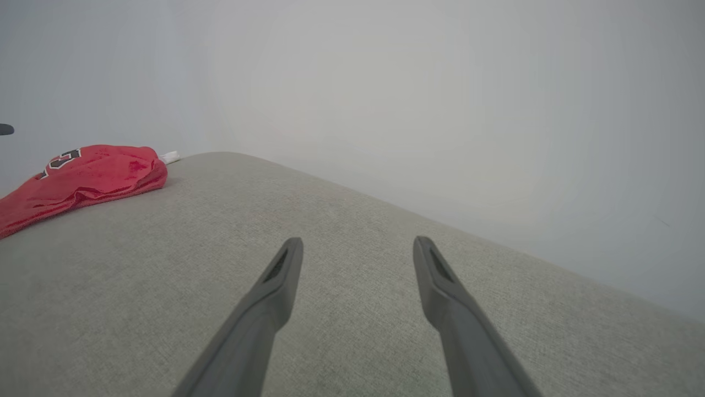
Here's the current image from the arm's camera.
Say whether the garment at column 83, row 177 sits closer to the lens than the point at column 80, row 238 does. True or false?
False
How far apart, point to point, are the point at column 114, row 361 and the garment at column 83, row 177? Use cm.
33.4 centimetres
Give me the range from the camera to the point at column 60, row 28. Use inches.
23.1 inches
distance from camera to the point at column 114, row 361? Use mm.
180 millimetres
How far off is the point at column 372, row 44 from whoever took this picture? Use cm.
42.2 centimetres
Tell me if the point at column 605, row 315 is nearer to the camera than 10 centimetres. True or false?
False
